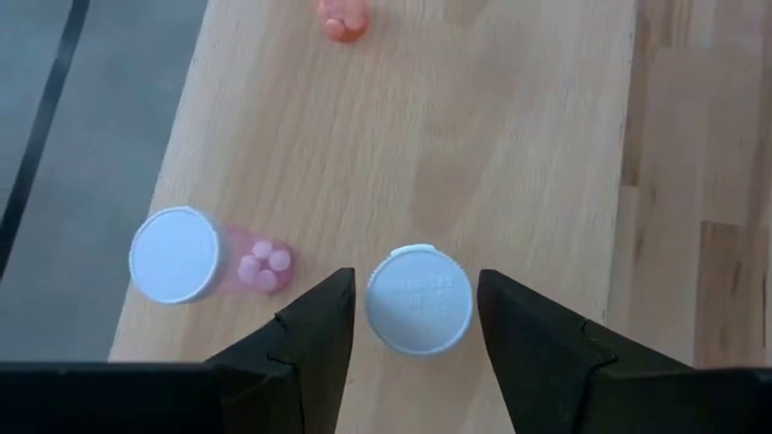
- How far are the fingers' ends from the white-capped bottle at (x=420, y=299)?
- 1.8 centimetres.
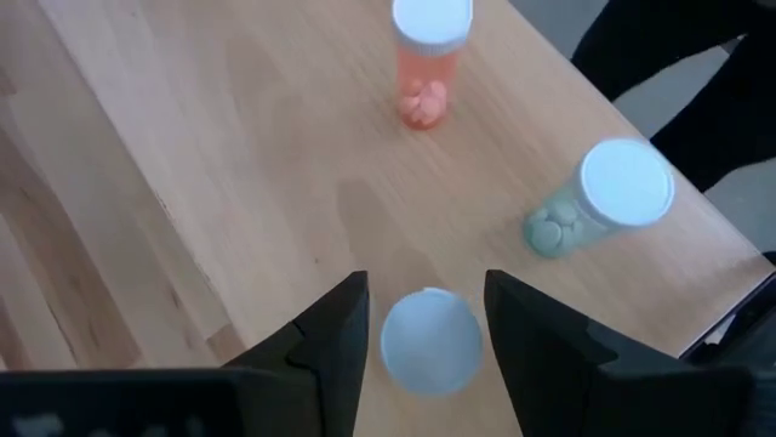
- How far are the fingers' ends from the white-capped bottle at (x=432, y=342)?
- 1.7 centimetres.
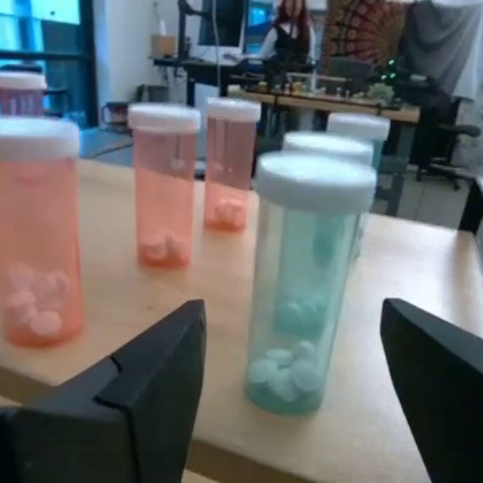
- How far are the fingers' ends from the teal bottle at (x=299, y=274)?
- 1.6 centimetres.
